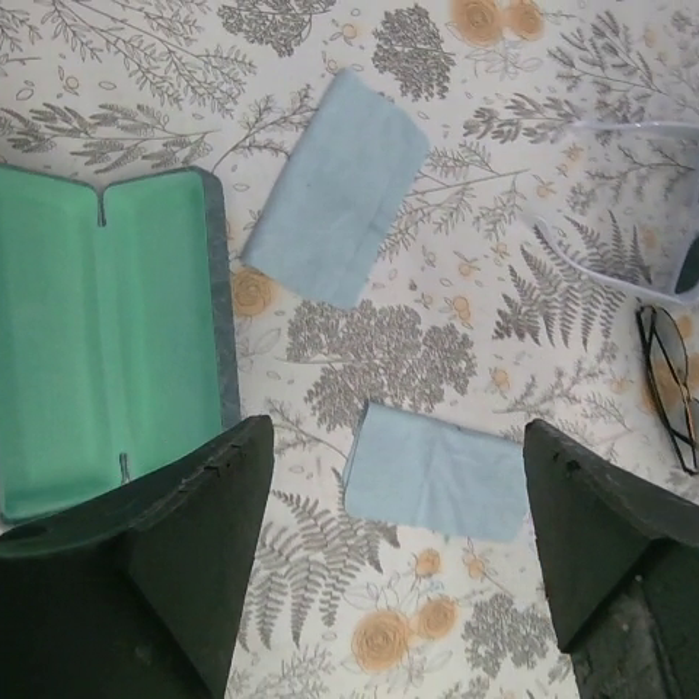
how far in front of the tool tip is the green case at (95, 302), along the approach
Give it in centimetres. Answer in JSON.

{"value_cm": 12.8}

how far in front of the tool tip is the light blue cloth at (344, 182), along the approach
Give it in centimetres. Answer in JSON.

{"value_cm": 23.0}

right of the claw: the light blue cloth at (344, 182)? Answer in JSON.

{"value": false}

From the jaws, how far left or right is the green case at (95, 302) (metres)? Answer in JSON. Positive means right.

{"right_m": -0.158}

